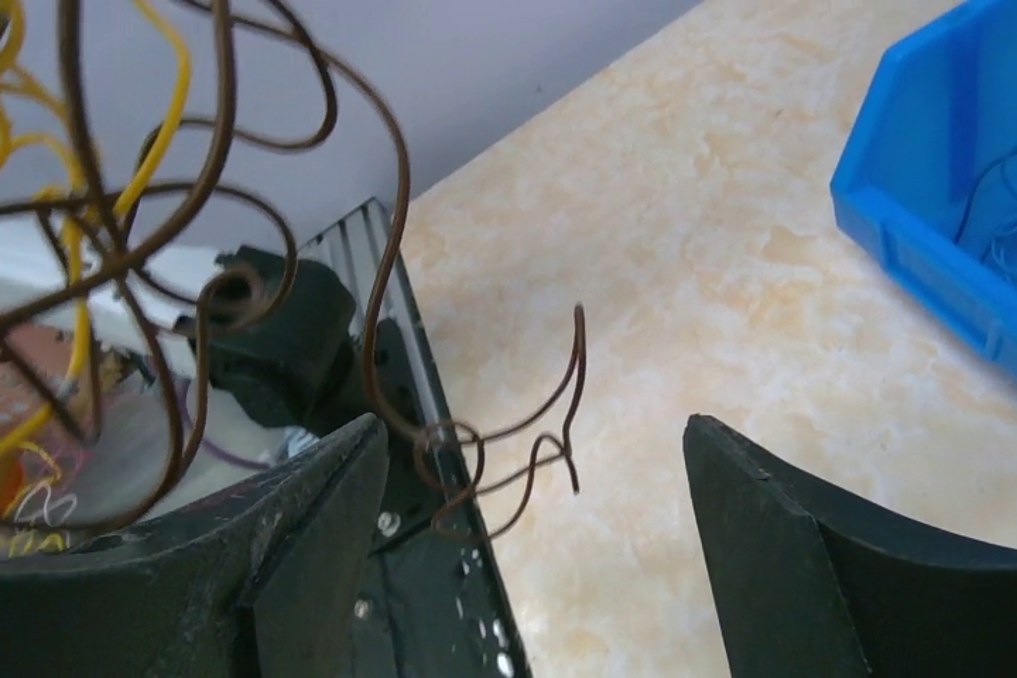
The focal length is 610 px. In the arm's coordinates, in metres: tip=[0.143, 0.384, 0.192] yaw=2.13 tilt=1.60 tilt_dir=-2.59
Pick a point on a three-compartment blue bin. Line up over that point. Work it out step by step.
Three-compartment blue bin: pixel (993, 184)
Spot straight below the gripper: (713, 635)
Gap right in the image: about 0.194 m
Gap up in the image: about 0.196 m
Image right, in the arm's axes = (cos(yaw), sin(yaw)) = (cos(2.13), sin(2.13)) = (-0.531, 0.848)
Image up, in the arm's axes = (-sin(yaw), cos(yaw)) = (-0.848, -0.531)
Move = gap right * image right + gap up * image up = 0.194 * (-0.531, 0.848) + 0.196 * (-0.848, -0.531) = (-0.269, 0.060) m
Target = tip + move = (0.143, 0.384) + (-0.269, 0.060) = (-0.126, 0.444) m
Distance to move = sqrt((-0.269)^2 + 0.060^2) = 0.276 m
Already lined up (within 0.02 m)? 0.276 >= 0.02, so no
